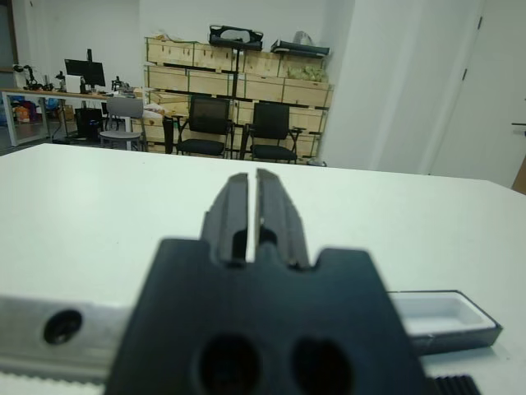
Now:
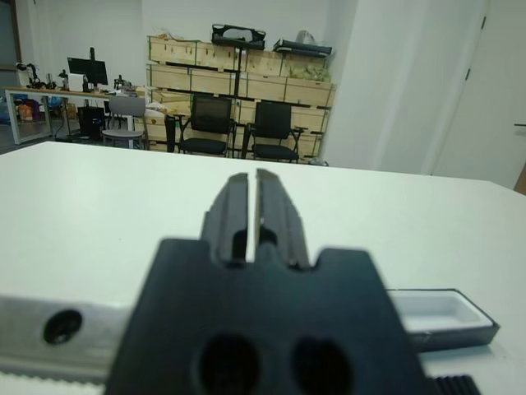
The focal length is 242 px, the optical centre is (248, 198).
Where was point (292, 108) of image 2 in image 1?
[290, 108]
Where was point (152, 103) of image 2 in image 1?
[150, 104]
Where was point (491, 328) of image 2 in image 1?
[493, 330]
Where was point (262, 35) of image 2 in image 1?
[260, 36]
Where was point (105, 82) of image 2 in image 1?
[102, 84]
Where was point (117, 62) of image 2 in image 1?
[115, 64]
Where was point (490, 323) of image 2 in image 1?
[493, 325]
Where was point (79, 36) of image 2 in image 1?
[76, 37]
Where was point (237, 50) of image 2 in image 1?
[234, 51]
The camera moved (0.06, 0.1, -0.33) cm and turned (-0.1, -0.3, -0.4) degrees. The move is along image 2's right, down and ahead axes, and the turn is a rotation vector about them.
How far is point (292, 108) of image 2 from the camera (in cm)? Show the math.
In image 1: (290, 108)
Lens distortion: small
With the camera's turn undone = (290, 108) rotated by (0.1, 0.3, 0.4) degrees = (292, 108)
Parallax in x = 292 − 292 = 0 px, too small to triangulate
Estimated depth ≈ 262.8 cm
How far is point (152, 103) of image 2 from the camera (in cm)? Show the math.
In image 1: (150, 104)
Lens distortion: small
With the camera's turn undone = (150, 104) rotated by (0.1, 0.3, 0.4) degrees = (152, 103)
Parallax in x = 152 − 152 = 0 px, too small to triangulate
Estimated depth ≈ 268.2 cm
